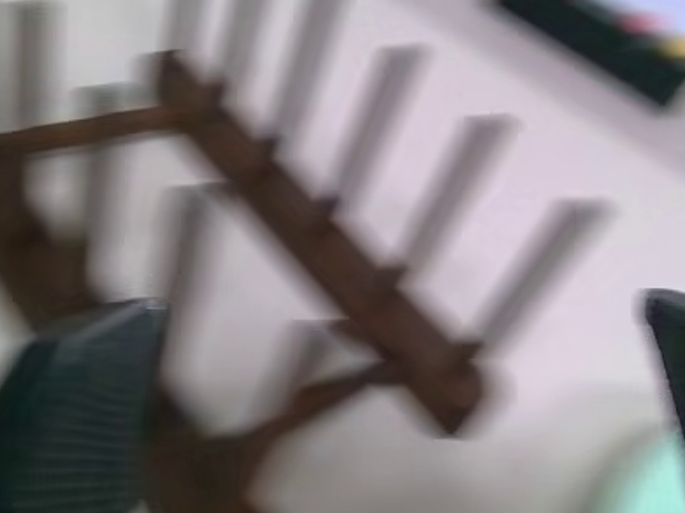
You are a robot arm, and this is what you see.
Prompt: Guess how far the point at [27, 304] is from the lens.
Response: around 21.7 centimetres

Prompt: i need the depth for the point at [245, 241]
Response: around 28.5 centimetres

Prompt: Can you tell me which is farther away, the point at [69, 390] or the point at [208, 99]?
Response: the point at [208, 99]

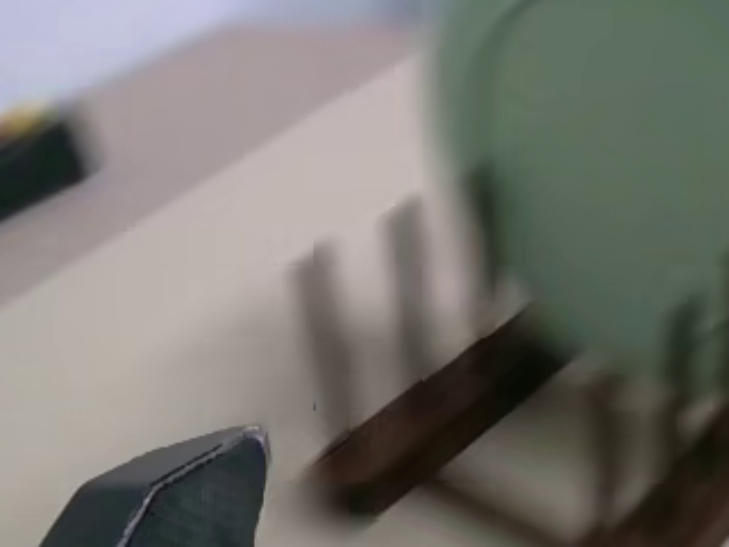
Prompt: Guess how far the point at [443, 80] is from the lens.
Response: around 31.5 centimetres

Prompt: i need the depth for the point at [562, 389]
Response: around 35.2 centimetres

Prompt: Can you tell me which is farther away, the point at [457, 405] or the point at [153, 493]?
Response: the point at [457, 405]

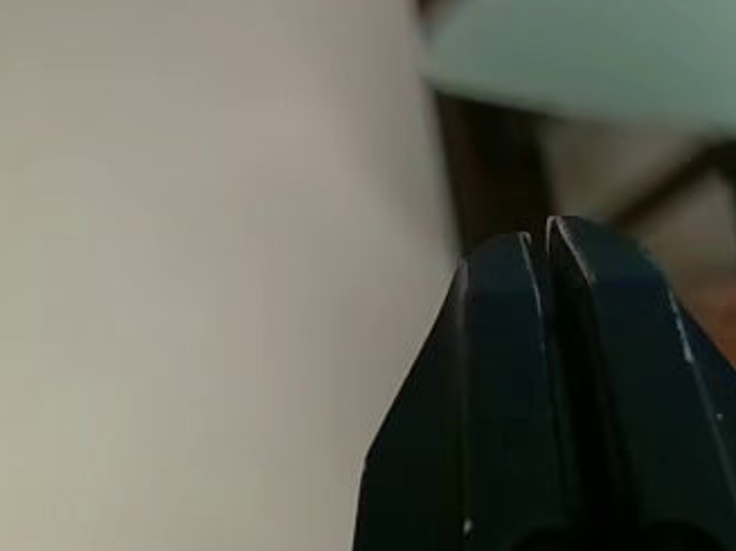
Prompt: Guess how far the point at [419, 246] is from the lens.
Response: around 24.8 centimetres

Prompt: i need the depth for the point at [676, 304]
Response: around 7.2 centimetres

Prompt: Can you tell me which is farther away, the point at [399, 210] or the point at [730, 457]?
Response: the point at [399, 210]

